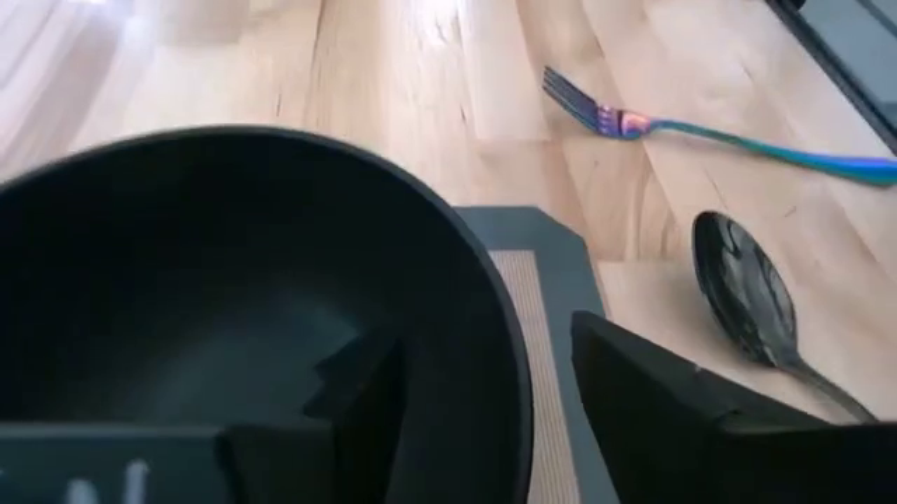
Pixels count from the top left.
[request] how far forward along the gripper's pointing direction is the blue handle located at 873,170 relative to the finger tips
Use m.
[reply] 0.153 meters
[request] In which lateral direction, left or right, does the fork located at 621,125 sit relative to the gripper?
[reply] right
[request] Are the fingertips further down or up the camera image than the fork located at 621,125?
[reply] down
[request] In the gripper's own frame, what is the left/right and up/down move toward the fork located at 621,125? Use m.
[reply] 0.084 meters to the right, 0.038 meters up
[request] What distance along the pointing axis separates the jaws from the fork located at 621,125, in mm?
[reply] 166 millimeters
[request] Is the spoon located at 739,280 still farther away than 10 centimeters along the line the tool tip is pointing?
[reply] no
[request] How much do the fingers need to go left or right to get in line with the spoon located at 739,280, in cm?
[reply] 10.3 centimeters to the right
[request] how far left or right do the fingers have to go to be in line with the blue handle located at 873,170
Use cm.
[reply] 22.1 centimeters to the right
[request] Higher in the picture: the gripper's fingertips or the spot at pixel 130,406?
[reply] the gripper's fingertips
